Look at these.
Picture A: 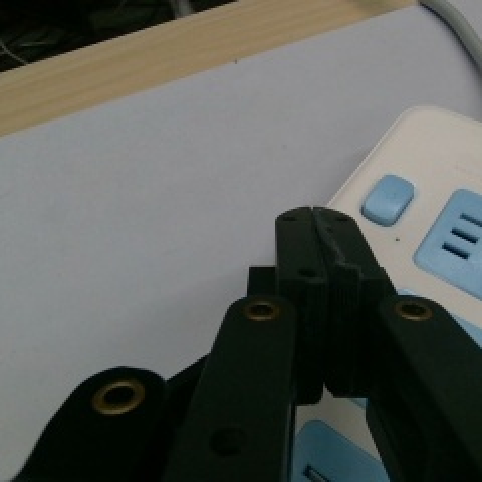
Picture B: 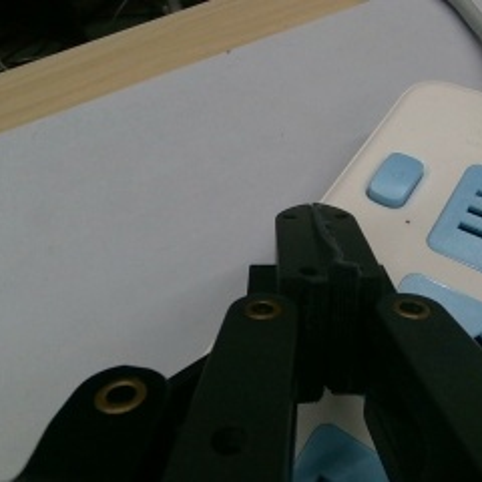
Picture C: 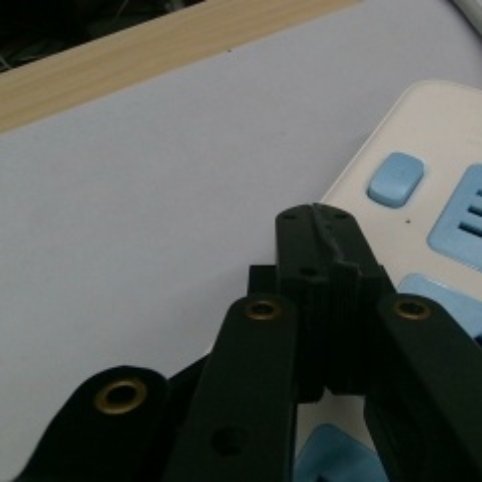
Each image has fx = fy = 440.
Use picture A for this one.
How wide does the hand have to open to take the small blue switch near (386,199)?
12 mm
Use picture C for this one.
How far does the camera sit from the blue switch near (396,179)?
123 mm
